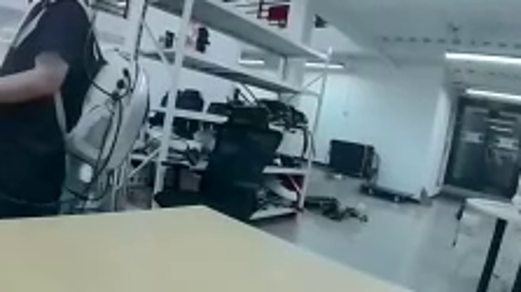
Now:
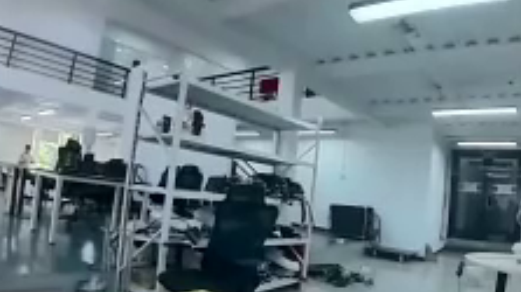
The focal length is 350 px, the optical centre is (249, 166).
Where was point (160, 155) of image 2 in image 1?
[161, 73]
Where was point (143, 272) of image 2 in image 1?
[140, 192]
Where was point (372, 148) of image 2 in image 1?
[379, 87]
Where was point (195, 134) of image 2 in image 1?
[199, 50]
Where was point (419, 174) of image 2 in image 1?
[423, 117]
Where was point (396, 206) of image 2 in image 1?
[396, 148]
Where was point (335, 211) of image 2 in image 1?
[335, 146]
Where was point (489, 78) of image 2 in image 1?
[508, 26]
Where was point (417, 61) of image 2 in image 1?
out of view
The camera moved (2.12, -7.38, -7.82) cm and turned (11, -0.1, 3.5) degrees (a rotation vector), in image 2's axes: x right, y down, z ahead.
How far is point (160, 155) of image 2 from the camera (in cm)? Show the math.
Match in image 1: (161, 73)
Lens distortion: small
Without the rotation = (161, 73) rotated by (-11, 0.1, -3.5) degrees = (161, 148)
Shift in y = 148 - 155 = -7 px, too small to triangulate
Depth by eye ~ 651.2 cm
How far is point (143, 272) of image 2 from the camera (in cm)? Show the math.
Match in image 1: (140, 192)
Lens distortion: small
Without the rotation = (140, 192) rotated by (-11, 0.1, -3.5) degrees = (141, 268)
Shift in y = 268 - 272 = -4 px, too small to triangulate
Depth by eye ~ 267.7 cm
